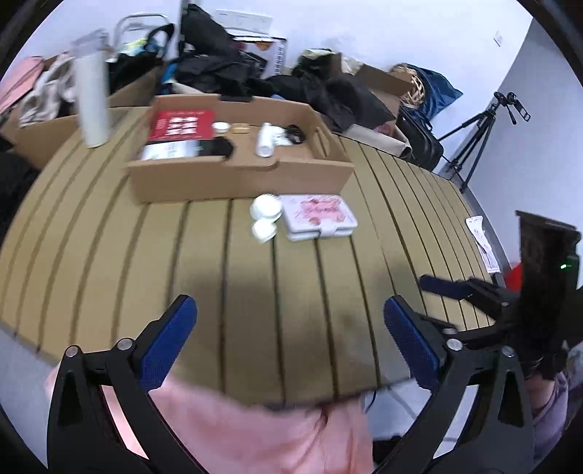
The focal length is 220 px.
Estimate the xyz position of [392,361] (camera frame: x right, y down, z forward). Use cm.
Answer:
(13.2, 16.6, 23.0)

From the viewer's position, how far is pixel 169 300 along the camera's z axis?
0.202 m

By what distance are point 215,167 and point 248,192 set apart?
0.221 feet

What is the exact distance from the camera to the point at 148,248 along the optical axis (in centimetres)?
22.5

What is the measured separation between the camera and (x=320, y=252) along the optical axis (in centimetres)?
29.6

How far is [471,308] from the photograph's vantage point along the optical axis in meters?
0.324

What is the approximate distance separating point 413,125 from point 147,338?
2.797 feet

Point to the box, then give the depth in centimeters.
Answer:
[240,179], 27.3 centimeters

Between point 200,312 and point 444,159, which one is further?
point 444,159

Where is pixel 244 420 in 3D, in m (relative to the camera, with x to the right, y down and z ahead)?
(-0.038, 0.160, 0.137)

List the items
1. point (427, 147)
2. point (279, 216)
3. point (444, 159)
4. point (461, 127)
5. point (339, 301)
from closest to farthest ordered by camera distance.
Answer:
point (339, 301), point (279, 216), point (427, 147), point (461, 127), point (444, 159)

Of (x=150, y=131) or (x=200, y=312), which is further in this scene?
(x=150, y=131)

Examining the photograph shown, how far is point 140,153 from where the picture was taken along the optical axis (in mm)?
246

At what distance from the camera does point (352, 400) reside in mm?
192

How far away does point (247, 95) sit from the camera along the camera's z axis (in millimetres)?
503

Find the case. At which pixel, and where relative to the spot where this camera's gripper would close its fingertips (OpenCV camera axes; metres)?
[316, 215], offset (0.036, -0.057, 0.172)

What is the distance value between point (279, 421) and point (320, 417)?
0.172 ft

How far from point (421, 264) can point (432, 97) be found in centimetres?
85.2

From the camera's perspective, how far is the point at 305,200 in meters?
0.319
